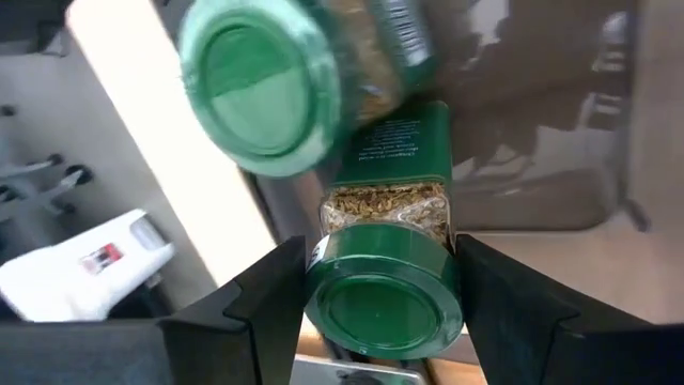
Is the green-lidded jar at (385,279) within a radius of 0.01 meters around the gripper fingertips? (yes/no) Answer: No
